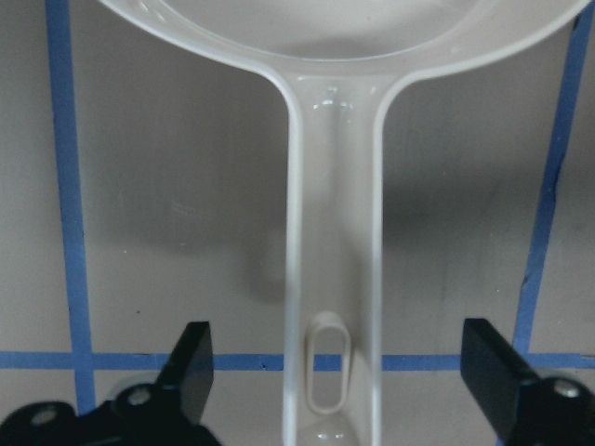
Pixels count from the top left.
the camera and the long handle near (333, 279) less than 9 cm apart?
No.

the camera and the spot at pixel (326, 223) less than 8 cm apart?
No.

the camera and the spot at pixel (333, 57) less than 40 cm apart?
Yes.

